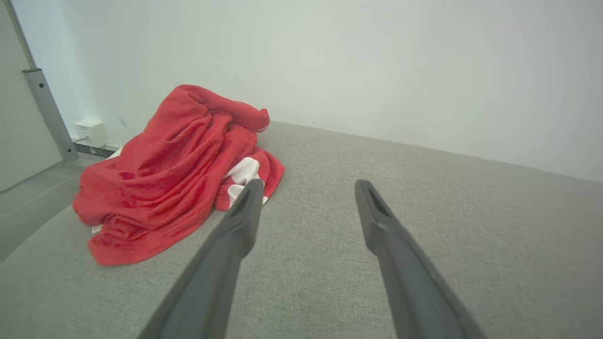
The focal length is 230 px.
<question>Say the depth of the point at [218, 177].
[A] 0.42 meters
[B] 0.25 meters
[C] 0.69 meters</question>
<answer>[B] 0.25 meters</answer>
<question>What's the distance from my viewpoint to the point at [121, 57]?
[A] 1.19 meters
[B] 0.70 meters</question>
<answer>[B] 0.70 meters</answer>
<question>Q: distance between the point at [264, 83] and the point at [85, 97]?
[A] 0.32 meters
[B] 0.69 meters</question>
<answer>[B] 0.69 meters</answer>
